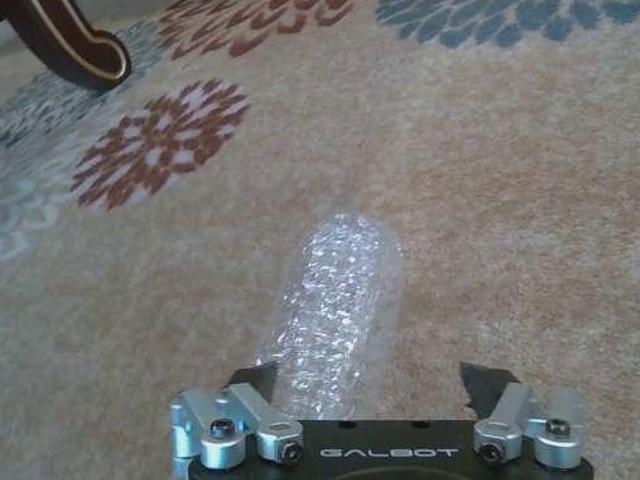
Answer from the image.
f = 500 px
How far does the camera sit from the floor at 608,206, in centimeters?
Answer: approximately 28.5 cm
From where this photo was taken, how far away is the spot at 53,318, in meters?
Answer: approximately 0.398 m
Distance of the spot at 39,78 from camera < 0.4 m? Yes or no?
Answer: no
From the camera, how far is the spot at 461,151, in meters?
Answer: approximately 0.363 m
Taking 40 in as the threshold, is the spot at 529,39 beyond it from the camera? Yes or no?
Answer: no
